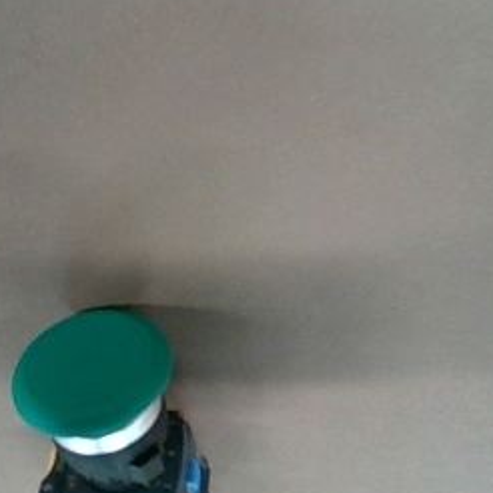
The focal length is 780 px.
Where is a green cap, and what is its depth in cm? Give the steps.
Position in the image: (93, 373)
Edge pixels: (25, 418), (157, 331)
Span in the image = sqrt((157 - 25)^2 + (418 - 331)^2) = 158 px
True span: about 3.7 cm
Distance = focal length * true span / span in the image = 780 * 3.7 / 158 = 18.3 cm
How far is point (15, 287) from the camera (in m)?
0.197
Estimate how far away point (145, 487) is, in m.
0.196
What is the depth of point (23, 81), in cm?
16.5
